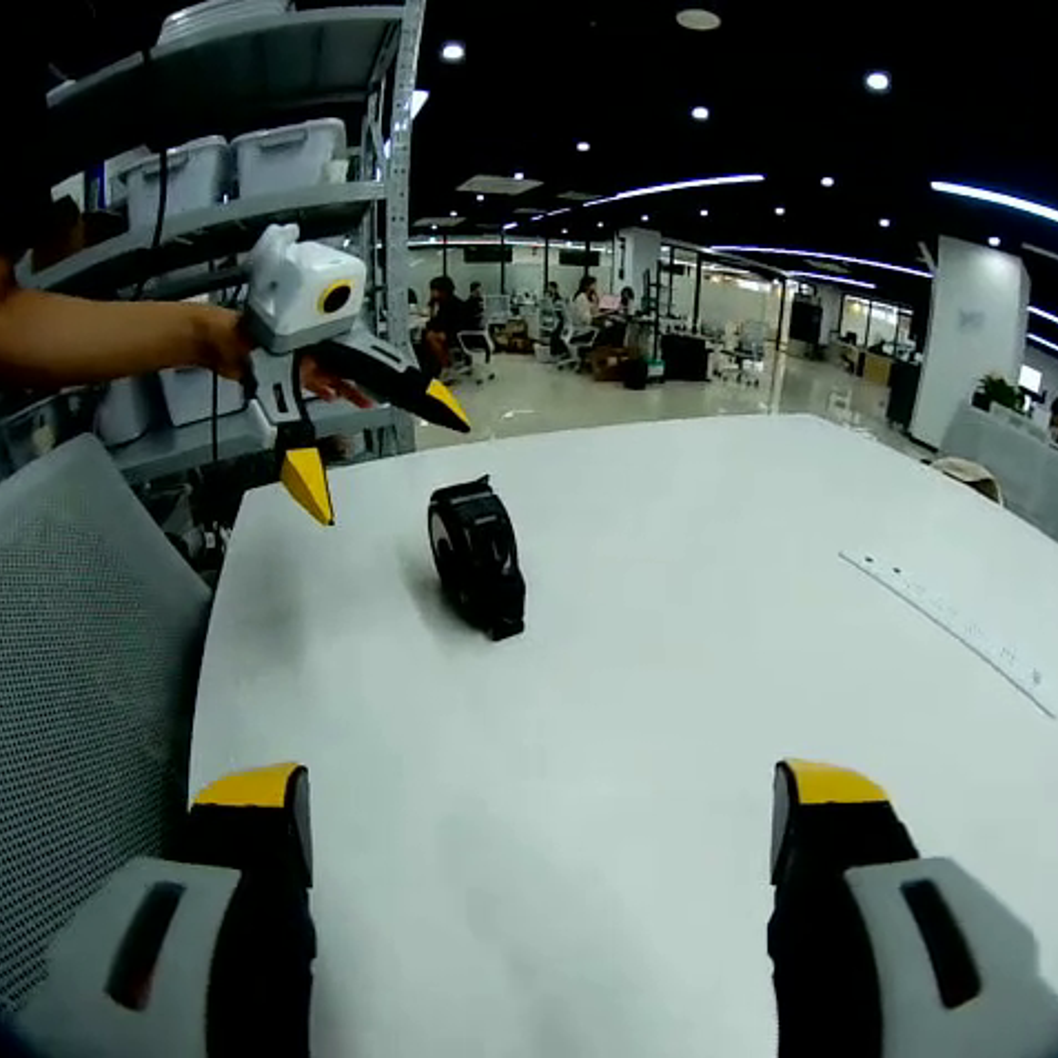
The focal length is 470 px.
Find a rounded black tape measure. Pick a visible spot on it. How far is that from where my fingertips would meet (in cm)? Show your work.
Where the fingertips would meet: pixel (559, 764), depth ≈ 12.5 cm
Rounded black tape measure: pixel (471, 526), depth ≈ 30.1 cm
Ahead = object depth - fingertip depth = 30.1 - 12.5 = 17.6 cm
Right of the fingertips ≈ -5.2 cm
Down from the fingertips ≈ -7.7 cm
Total distance = sqrt(ahead^2 + right^2 + down^2) = sqrt(17.6^2 + (-5.2)^2 + (-7.7)^2) = 19.9 cm
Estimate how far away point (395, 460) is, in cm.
60.9
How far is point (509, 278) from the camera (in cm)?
558.8
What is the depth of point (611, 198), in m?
4.74
